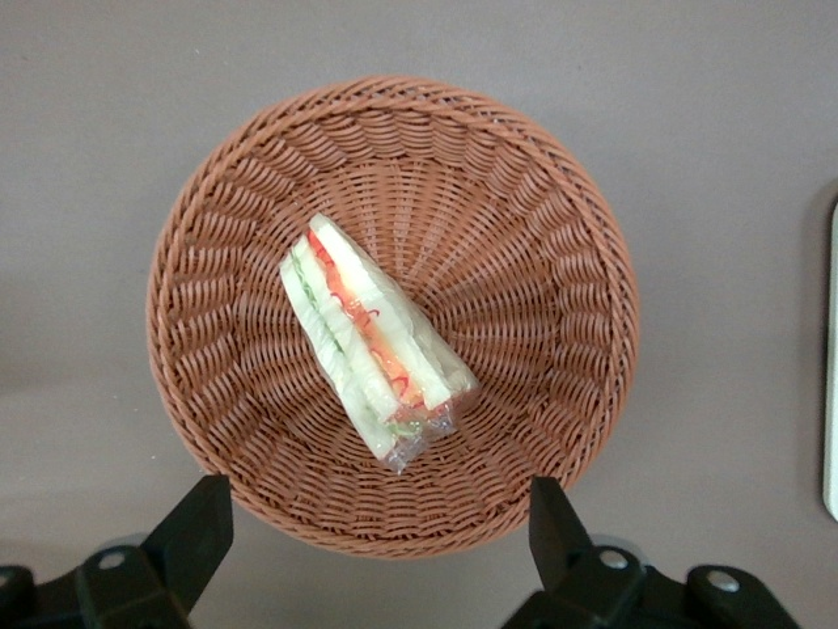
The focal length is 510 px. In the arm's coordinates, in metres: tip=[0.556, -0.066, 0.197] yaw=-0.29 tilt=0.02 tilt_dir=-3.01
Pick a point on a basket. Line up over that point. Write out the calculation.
Basket: pixel (523, 328)
Spot straight below the gripper: (397, 410)
Error right in the image ≈ 0.077 m
Error up in the image ≈ 0.016 m
Image right, in the arm's axes = (cos(yaw), sin(yaw)) = (cos(-0.29), sin(-0.29)) = (0.958, -0.286)
Image up, in the arm's axes = (-sin(yaw), cos(yaw)) = (0.286, 0.958)
Move = error right × image right + error up × image up = 0.077 × (0.958, -0.286) + 0.016 × (0.286, 0.958) = (0.078, -0.007) m
Target = tip + move = (0.556, -0.066) + (0.078, -0.007) = (0.634, -0.073) m
Distance to move = √(0.078² + (-0.007)²) = 0.078 m
Lined up already (within 0.02 m)? 0.078 ≥ 0.02, so no
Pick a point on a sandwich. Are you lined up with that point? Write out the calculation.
Sandwich: pixel (373, 341)
Spot straight below the gripper: (397, 410)
Error right in the image ≈ -0.013 m
Error up in the image ≈ 0.026 m
Image right, in the arm's axes = (cos(yaw), sin(yaw)) = (cos(-0.29), sin(-0.29)) = (0.958, -0.286)
Image up, in the arm's axes = (-sin(yaw), cos(yaw)) = (0.286, 0.958)
Move = error right × image right + error up × image up = -0.013 × (0.958, -0.286) + 0.026 × (0.286, 0.958) = (-0.005, 0.029) m
Target = tip + move = (0.556, -0.066) + (-0.005, 0.029) = (0.551, -0.037) m
Distance to move = √((-0.005)² + 0.029²) = 0.029 m
Lined up (within 0.02 m)? 0.029 ≥ 0.02, so no
